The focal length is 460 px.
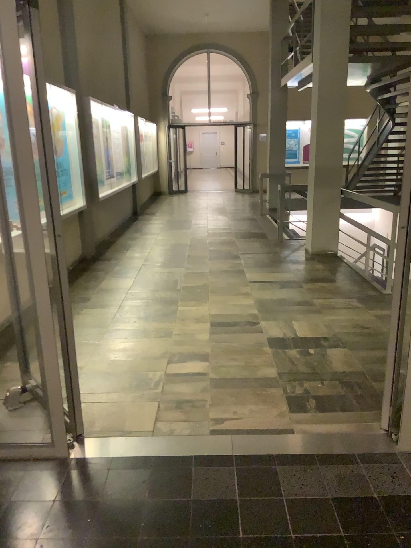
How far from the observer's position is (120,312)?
4246mm

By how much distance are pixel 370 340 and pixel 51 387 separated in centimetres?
242

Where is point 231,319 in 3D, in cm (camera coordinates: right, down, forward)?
(24, 45, 403)

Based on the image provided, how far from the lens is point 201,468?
2152 millimetres

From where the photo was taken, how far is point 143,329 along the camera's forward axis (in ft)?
12.6

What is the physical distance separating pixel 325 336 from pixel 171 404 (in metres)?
1.50

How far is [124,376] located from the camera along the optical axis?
3.05 metres

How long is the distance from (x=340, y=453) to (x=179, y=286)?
295 cm

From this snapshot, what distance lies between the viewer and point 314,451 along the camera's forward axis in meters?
2.26

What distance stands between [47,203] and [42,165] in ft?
0.57

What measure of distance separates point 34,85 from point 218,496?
194cm

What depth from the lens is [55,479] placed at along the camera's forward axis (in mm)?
2107

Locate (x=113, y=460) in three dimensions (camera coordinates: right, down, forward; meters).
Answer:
(-0.44, 0.94, 2.22)

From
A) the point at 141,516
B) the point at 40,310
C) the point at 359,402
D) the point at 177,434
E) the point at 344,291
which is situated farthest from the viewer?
the point at 344,291

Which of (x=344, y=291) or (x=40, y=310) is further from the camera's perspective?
(x=344, y=291)

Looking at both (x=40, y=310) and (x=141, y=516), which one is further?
(x=40, y=310)

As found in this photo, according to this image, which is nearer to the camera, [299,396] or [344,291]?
[299,396]

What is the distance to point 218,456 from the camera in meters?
2.24

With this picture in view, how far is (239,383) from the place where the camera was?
116 inches

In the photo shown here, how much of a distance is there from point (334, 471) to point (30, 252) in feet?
5.66

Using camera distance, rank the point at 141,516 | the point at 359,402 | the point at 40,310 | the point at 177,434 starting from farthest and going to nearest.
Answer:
the point at 359,402 > the point at 177,434 > the point at 40,310 > the point at 141,516

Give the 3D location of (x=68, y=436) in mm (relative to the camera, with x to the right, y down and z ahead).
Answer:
(-700, 868, 2344)

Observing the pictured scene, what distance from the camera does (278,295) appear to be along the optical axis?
15.2 ft
